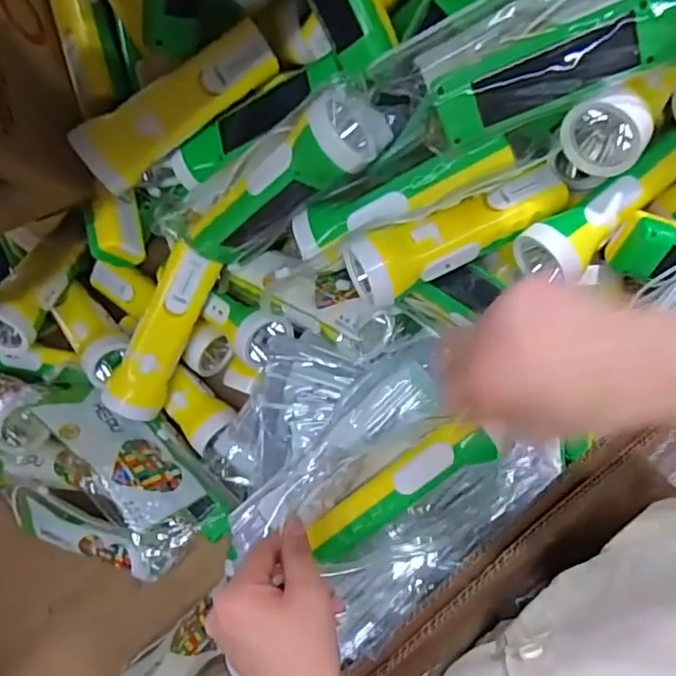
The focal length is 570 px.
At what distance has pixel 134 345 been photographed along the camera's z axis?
52.4 centimetres

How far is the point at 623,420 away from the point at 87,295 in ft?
1.72

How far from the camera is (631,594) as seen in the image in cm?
24.8

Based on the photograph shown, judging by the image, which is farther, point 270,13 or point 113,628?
point 113,628

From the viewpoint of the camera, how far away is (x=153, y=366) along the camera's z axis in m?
0.53

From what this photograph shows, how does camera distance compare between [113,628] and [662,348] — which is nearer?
[662,348]

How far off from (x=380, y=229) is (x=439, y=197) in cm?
4.6

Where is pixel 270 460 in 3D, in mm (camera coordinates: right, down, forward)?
(-57, 114, 504)

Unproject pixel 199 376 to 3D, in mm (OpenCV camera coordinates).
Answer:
(-132, 44, 575)

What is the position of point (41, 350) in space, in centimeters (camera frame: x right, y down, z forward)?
(-29.6, 2.1, 61.4)

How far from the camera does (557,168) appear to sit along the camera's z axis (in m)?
0.42

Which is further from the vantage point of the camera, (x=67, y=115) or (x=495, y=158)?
(x=67, y=115)

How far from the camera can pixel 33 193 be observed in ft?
1.59

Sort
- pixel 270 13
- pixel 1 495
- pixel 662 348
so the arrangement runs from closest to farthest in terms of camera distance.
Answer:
1. pixel 662 348
2. pixel 270 13
3. pixel 1 495

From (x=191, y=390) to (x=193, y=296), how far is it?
103 mm

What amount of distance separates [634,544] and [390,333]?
23.0 centimetres

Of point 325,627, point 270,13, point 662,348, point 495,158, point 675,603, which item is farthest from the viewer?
point 270,13

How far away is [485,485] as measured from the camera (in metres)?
0.44

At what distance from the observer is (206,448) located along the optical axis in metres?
0.55

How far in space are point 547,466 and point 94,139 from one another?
1.422 feet

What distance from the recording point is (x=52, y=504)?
574 millimetres

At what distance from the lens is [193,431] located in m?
0.56

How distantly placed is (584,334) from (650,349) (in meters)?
0.03
